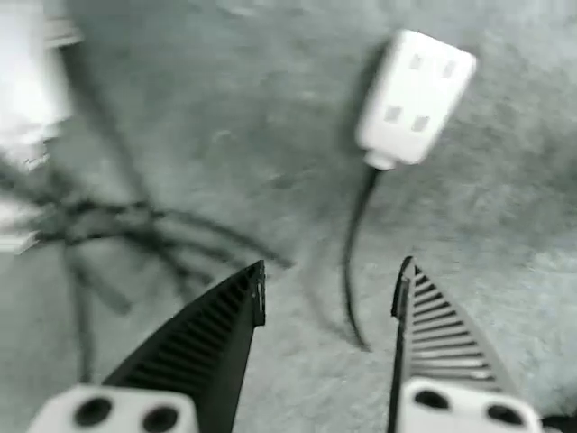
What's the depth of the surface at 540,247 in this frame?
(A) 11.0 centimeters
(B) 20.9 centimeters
(B) 20.9 centimeters
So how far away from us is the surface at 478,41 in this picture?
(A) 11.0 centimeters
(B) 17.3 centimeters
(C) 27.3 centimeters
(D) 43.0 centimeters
(B) 17.3 centimeters
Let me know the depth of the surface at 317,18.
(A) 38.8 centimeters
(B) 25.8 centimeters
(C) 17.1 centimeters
(C) 17.1 centimeters
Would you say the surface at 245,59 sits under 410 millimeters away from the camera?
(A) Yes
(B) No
(A) Yes
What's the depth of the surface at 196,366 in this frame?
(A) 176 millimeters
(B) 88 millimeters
(B) 88 millimeters
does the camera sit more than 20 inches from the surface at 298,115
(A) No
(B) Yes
(A) No
